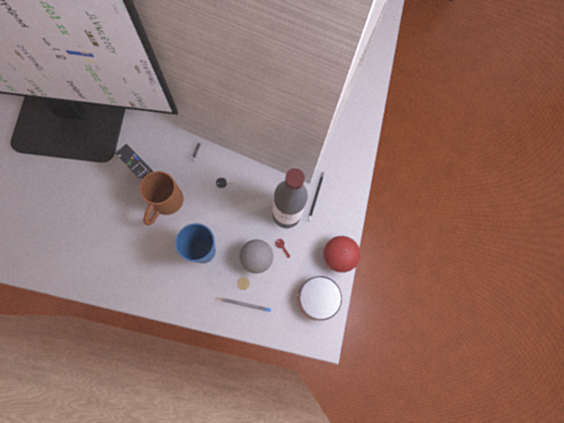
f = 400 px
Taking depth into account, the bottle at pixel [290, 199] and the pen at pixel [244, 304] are 0.25m apart.
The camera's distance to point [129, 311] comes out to 0.77m.
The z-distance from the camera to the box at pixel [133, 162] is 0.76m.
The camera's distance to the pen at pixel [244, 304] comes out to 0.77m.
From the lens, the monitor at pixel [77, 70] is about 0.65m away.
